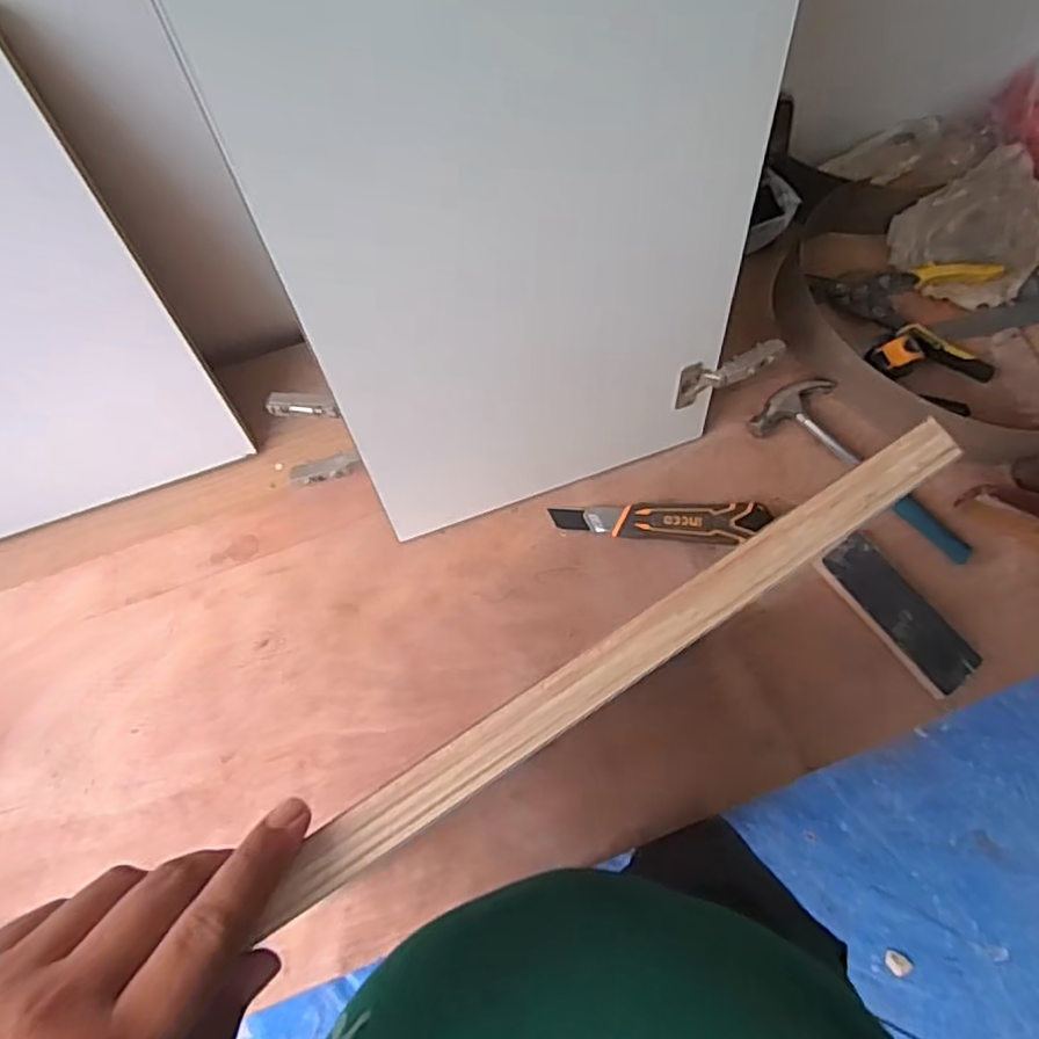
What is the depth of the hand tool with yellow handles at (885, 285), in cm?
84.5
